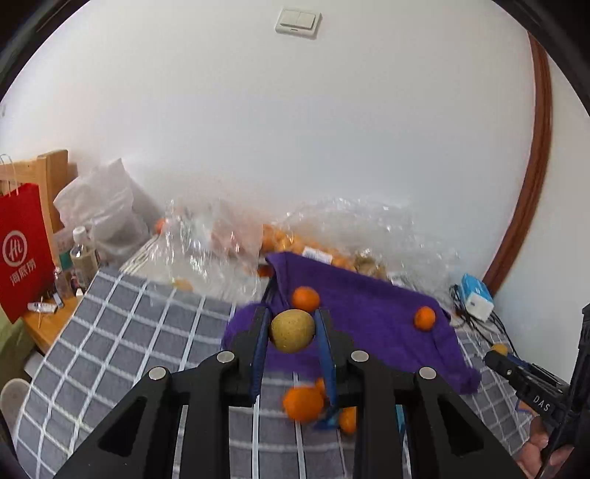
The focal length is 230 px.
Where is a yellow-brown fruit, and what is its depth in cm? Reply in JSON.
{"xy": [292, 331], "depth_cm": 10.4}
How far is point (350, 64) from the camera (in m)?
0.341
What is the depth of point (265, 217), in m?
0.507
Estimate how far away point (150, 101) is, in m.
0.373
